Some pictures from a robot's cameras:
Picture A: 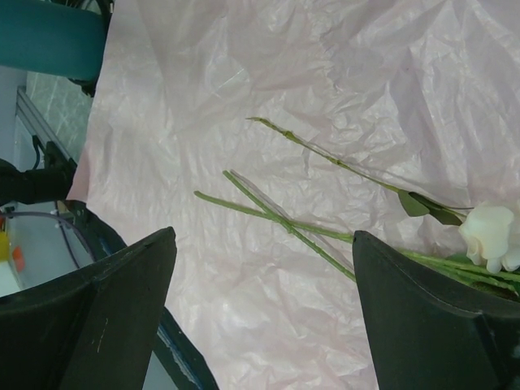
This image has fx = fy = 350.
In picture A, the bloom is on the right.
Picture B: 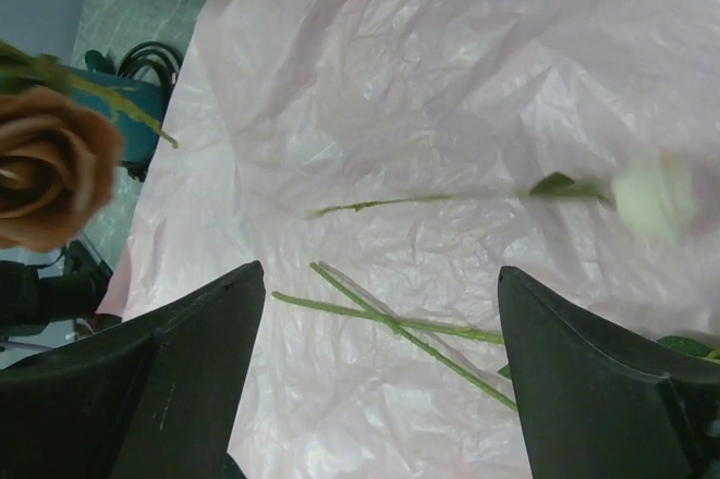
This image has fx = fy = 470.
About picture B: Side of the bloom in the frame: left.
